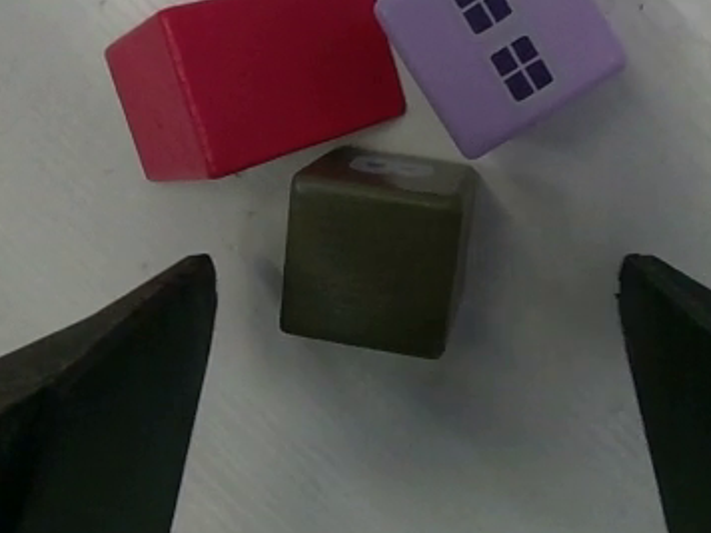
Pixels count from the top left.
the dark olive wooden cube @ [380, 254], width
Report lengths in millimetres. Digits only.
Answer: 30
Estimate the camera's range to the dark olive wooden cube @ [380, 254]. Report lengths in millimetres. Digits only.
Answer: 131
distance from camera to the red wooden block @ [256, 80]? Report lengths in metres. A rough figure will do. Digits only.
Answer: 0.14
